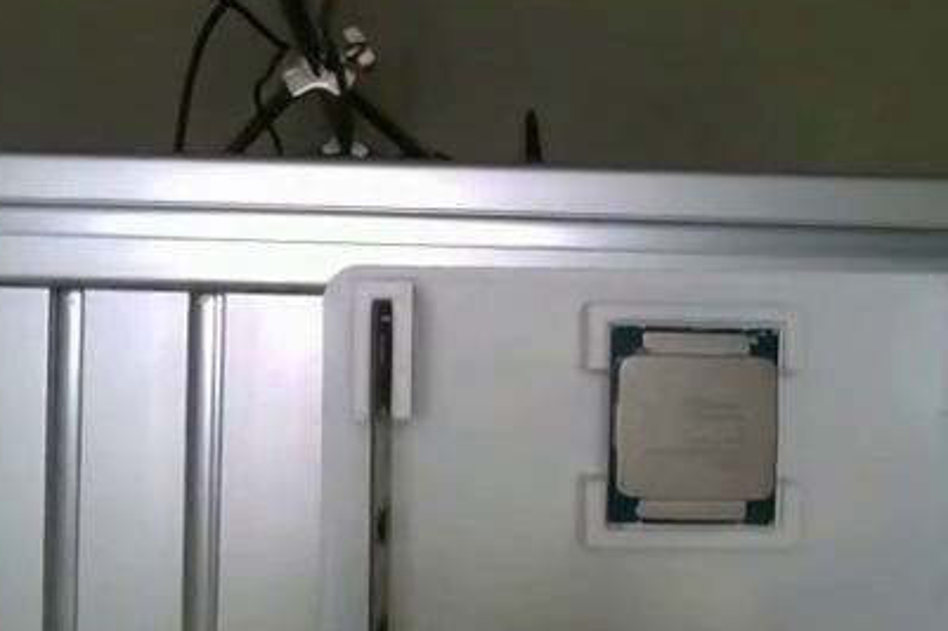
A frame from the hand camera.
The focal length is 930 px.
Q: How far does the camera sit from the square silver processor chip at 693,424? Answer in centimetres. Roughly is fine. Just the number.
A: 24
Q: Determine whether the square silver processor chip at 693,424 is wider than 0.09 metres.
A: No
